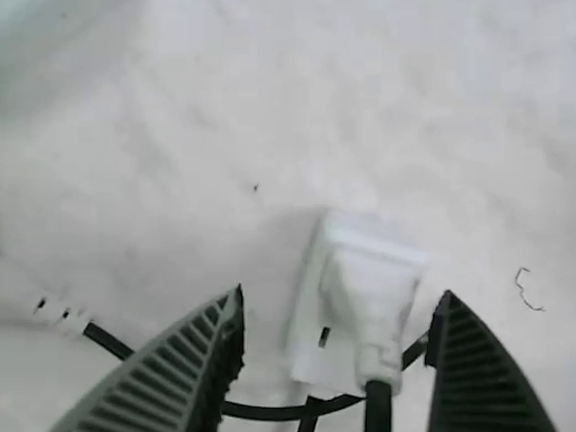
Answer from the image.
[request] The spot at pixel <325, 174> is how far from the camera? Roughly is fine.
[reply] The camera sees the spot at pixel <325, 174> at a depth of 6 inches.
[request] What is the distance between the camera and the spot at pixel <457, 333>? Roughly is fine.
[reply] The depth at the spot at pixel <457, 333> is 4 inches.
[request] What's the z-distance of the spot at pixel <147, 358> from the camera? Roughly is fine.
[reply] The estimated depth of the spot at pixel <147, 358> from the camera is 4 inches.
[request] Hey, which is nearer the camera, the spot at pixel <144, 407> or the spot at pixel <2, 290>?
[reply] Checking the spot at pixel <144, 407> against the spot at pixel <2, 290>, the one with less depth is the spot at pixel <144, 407>.
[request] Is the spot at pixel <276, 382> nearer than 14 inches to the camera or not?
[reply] Yes.
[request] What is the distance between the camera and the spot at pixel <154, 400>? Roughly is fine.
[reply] The camera is separated from the spot at pixel <154, 400> by 4 inches.
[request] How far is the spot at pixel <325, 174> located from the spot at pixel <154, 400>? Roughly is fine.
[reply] A straight line from the spot at pixel <325, 174> to the spot at pixel <154, 400> would be 3 inches long.
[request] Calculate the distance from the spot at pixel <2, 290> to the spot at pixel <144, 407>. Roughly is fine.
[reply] Taking depth into account, the spot at pixel <2, 290> and the spot at pixel <144, 407> are 3 inches apart.
